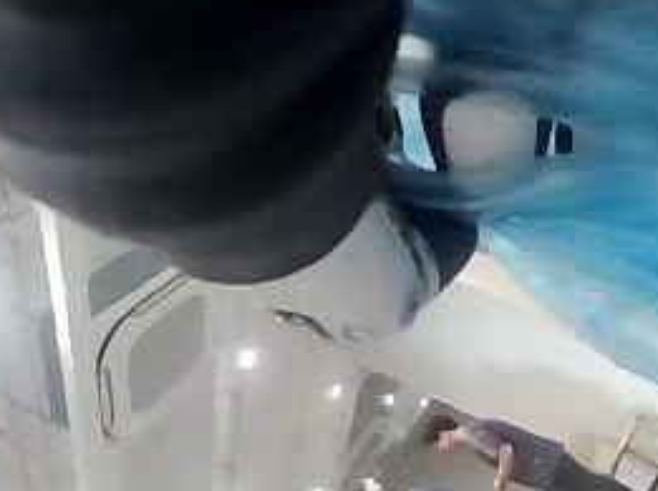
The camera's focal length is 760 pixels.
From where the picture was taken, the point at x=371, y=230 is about 9.3 centimeters away.
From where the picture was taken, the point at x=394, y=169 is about 10.6 centimeters away.
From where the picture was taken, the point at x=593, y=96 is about 9.8 centimeters away.
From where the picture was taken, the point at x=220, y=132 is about 6.7 centimeters away.
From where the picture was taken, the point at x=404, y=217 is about 10.2 centimeters away.
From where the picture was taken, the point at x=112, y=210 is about 7.6 centimeters away.
